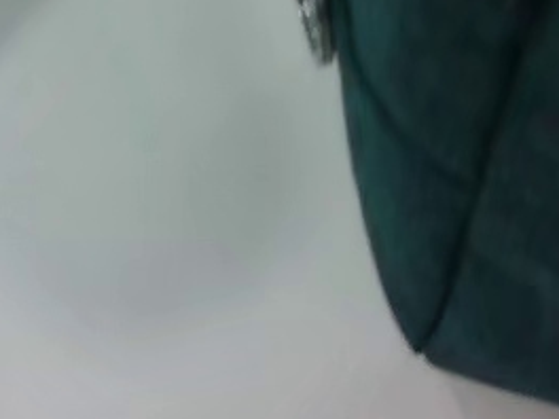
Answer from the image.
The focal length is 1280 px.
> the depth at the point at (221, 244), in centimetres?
~26.8 centimetres.
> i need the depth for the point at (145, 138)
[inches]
~11.0 inches.
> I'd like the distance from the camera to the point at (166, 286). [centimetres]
~26.9 centimetres.
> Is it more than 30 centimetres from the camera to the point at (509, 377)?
No.
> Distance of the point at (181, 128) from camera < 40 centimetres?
Yes.
